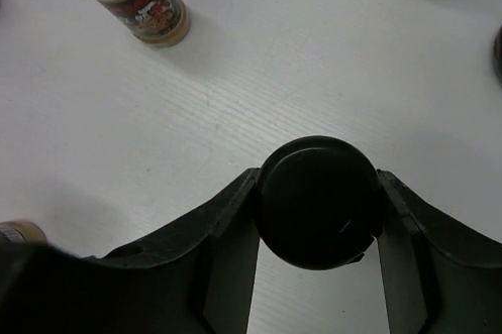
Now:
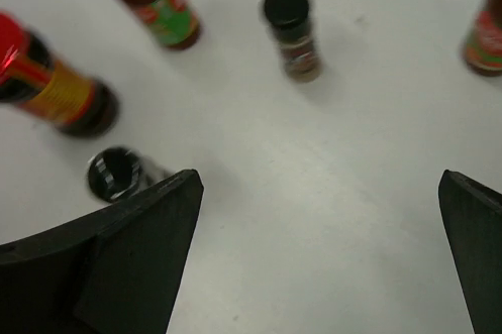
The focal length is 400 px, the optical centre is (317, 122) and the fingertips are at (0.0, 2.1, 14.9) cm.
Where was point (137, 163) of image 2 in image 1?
out of view
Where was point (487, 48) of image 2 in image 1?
out of view
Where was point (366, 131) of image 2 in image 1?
[270, 97]
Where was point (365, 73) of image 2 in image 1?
[252, 14]
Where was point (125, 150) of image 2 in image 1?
out of view
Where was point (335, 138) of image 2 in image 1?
[231, 116]
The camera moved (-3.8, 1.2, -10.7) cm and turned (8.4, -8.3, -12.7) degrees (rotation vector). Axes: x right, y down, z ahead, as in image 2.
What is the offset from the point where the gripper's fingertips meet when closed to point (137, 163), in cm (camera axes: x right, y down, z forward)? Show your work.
In image 1: out of view, so can't triangulate
Depth ≈ 27.6 cm
Right of the camera ≈ -12.6 cm
Down from the camera ≈ 2.9 cm
From the fingertips = (right, down, depth) − fingertips = (-12.6, 2.9, 27.6) − (0.0, 2.1, 14.9) = (-12.6, 0.8, 12.7) cm
Between the fingers? no
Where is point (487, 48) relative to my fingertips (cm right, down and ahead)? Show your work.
In image 1: out of view, so can't triangulate
Depth ≈ 34.3 cm
Right of the camera = (x − centre x) × depth / focal length = (487 − 317) × 34.3 / 400 = 14.6 cm
Down from the camera = (y − centre y) × depth / focal length = (48 − 122) × 34.3 / 400 = -6.3 cm
From the fingertips = (right, down, depth) − fingertips = (14.6, -6.3, 34.3) − (0.0, 2.1, 14.9) = (14.6, -8.4, 19.4) cm
Between the fingers? no
